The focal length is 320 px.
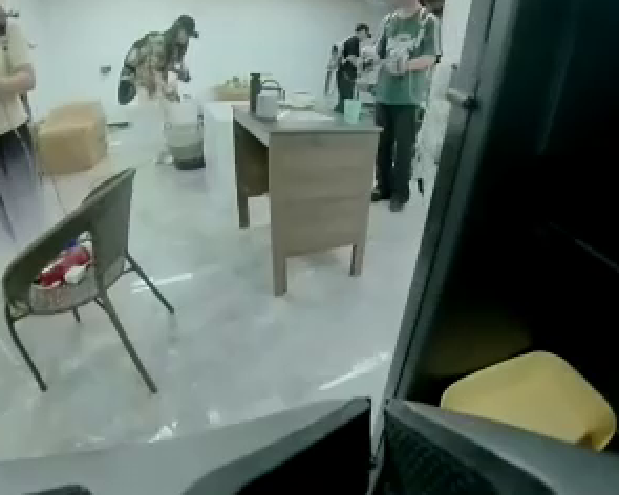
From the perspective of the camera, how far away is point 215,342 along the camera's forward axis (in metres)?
1.247

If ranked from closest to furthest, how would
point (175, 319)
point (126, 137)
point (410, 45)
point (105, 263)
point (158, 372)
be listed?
point (105, 263) < point (158, 372) < point (175, 319) < point (410, 45) < point (126, 137)

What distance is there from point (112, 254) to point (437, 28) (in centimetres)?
213.0

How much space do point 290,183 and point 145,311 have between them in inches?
34.45

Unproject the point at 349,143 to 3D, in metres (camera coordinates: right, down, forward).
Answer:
(0.147, -0.408, 1.204)

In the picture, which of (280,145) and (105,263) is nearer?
(105,263)

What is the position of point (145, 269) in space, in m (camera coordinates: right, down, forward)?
(-0.890, 0.116, 1.691)

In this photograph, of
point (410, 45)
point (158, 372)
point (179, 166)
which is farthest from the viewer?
point (179, 166)

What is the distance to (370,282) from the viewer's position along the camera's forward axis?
62.43 inches

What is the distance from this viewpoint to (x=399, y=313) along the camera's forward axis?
1.373m

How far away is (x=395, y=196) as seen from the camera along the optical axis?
7.509ft

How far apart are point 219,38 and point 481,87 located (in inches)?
233.79

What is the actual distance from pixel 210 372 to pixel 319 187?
81.2 centimetres

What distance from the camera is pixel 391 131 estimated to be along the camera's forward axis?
2.069 metres

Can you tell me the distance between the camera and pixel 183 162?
3145 millimetres

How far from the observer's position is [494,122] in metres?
0.132

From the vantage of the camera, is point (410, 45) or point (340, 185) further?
point (410, 45)

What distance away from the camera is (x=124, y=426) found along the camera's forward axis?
3.018ft

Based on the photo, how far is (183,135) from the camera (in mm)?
2999

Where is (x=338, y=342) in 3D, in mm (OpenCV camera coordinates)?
(110, 382, 1236)

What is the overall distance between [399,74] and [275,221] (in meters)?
1.323

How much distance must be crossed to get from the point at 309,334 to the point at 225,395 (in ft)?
1.333

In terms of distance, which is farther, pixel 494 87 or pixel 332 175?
pixel 332 175
